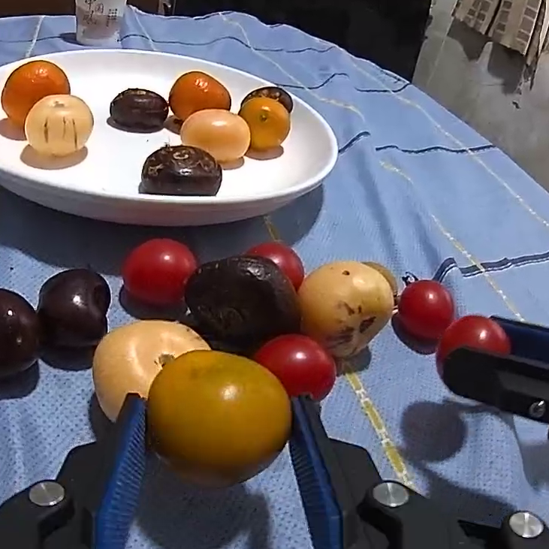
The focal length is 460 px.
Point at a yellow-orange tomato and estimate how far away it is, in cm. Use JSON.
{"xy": [218, 415], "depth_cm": 10.6}
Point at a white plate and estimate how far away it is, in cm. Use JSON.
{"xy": [303, 186], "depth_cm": 22.9}
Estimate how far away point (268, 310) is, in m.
0.171
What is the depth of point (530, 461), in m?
0.164
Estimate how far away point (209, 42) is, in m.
0.572
